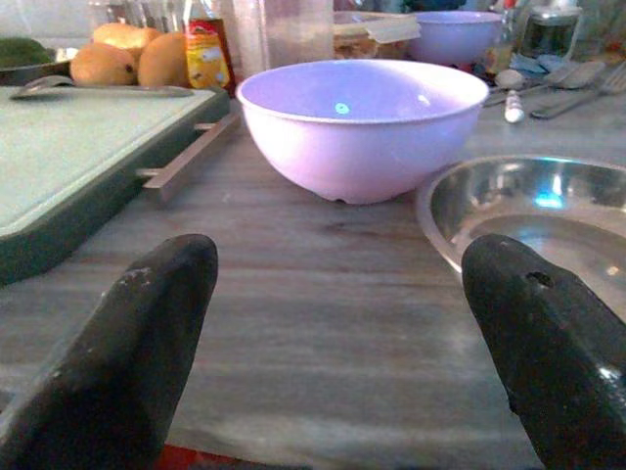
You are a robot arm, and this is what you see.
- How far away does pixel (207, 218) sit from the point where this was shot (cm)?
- Approximately 22.6 centimetres
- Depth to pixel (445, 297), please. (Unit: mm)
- Approximately 167 millimetres
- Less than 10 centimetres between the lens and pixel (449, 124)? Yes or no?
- No
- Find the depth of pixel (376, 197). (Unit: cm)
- Approximately 21.7 centimetres
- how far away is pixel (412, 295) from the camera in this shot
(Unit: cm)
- Approximately 16.9 centimetres
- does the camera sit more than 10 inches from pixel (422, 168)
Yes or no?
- No
